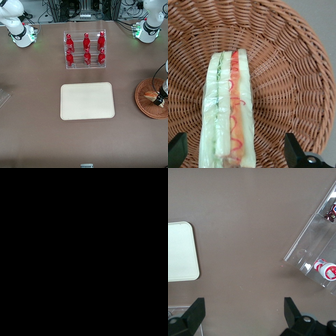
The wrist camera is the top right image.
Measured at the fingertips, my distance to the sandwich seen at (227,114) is 2.4cm.
